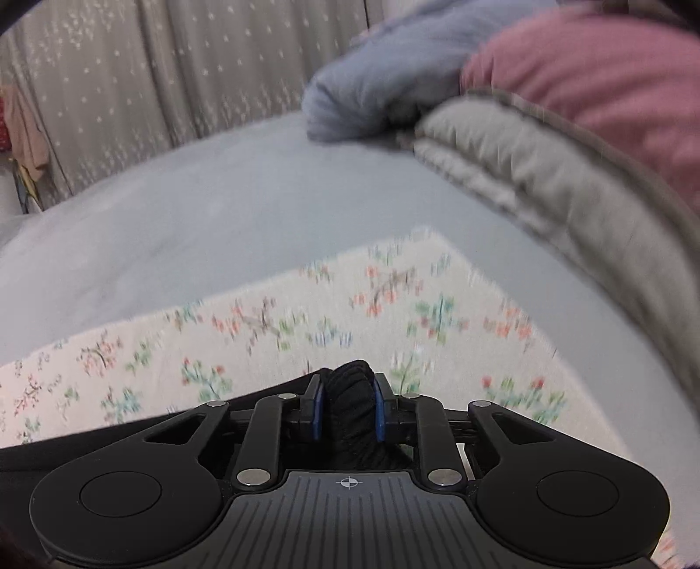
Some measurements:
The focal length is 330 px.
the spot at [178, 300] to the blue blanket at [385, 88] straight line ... 15 inches
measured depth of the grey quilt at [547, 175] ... 9 inches
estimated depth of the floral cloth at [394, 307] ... 9 inches
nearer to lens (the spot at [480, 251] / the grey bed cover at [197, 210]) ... the spot at [480, 251]
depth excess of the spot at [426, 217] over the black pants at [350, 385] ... 6 inches
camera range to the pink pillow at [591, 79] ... 6 inches
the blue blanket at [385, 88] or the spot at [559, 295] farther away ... the blue blanket at [385, 88]
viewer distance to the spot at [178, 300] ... 10 inches
